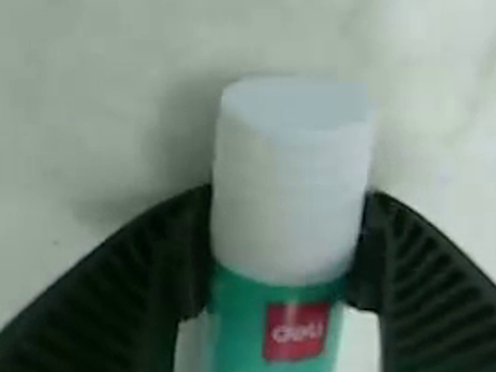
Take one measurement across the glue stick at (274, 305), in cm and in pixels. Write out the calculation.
True size ≈ 1.9 cm
Edges: (212, 301), (341, 310)
Apparent size = √((341 − 212)² + (310 − 301)²) = 129 px
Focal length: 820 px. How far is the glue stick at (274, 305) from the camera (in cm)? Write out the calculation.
Depth = focal length × true size ÷ apparent size = 820 × 1.9 ÷ 129 = 12.1 cm
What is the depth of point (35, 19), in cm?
12.3
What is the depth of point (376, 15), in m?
0.124
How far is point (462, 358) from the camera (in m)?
0.094
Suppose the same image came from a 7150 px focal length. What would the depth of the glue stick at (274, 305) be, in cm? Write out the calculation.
Depth = focal length × true size ÷ apparent size = 7150 × 1.9 ÷ 129 = 105.3 cm
